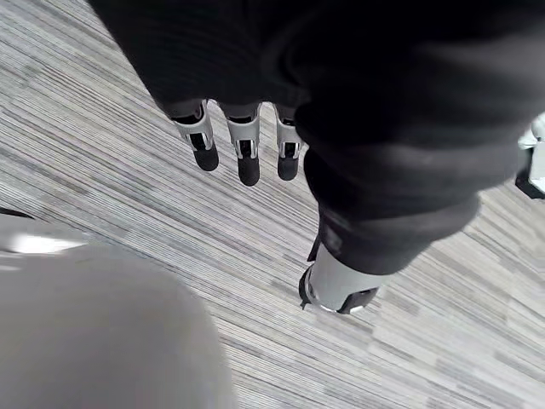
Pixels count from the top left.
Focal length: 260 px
(1) Point <501, 265> vs point <306, 212>, which is nearer the lens? Tell me briefly.
Solution: Looks like point <306, 212>.
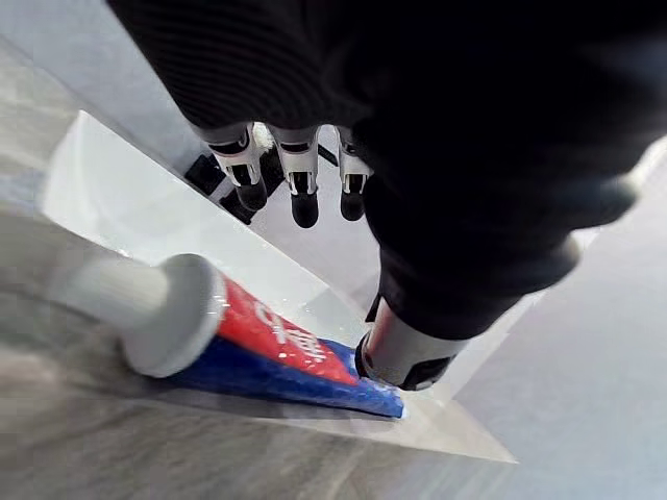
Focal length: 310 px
(2) Point <18, 323> vs point <626, 164>, which is nearer the lens? Tell me briefly.
Solution: Looks like point <626, 164>.
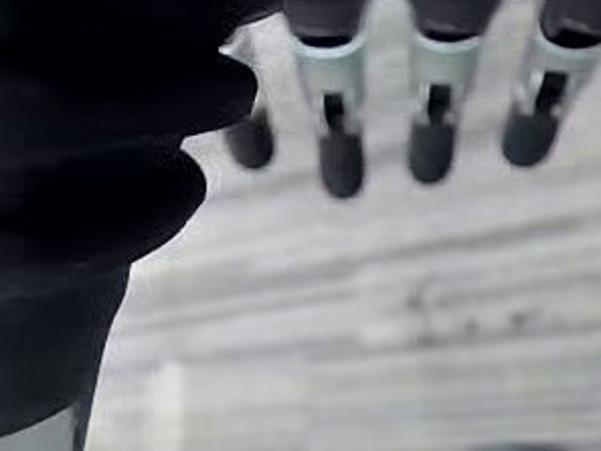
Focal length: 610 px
(3) Point <1, 413> vs point <391, 213>, which is nearer the lens? Tell me briefly.
Solution: Looks like point <1, 413>.
